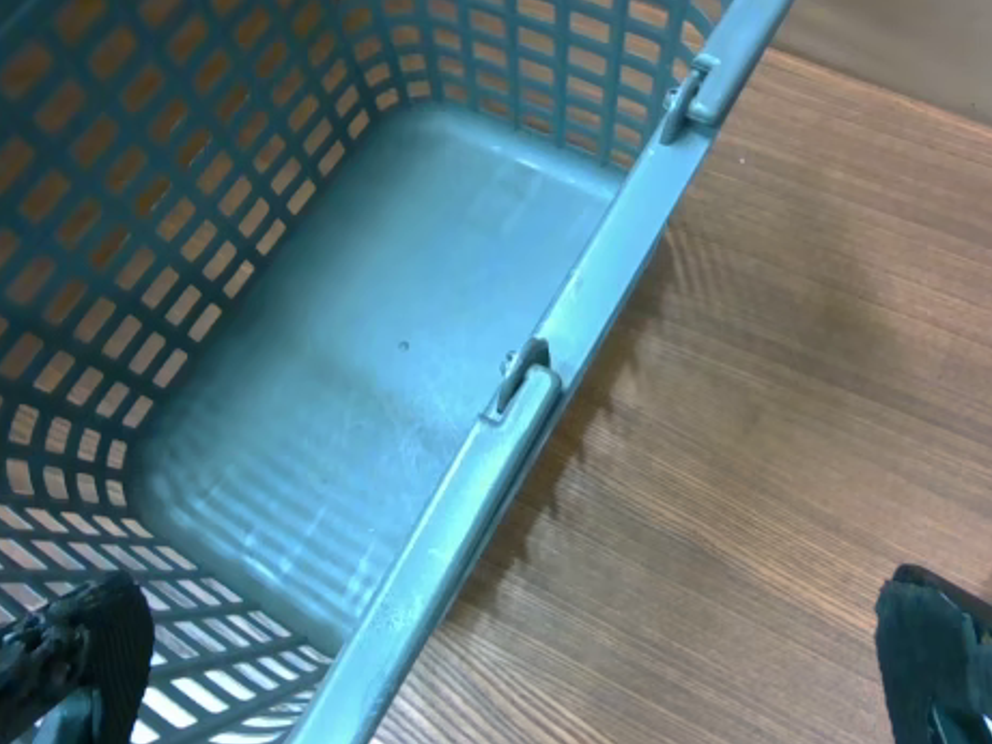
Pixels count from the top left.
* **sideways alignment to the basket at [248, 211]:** Left by 17 cm
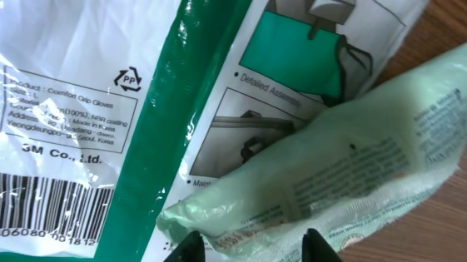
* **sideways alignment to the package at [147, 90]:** Left by 4 cm
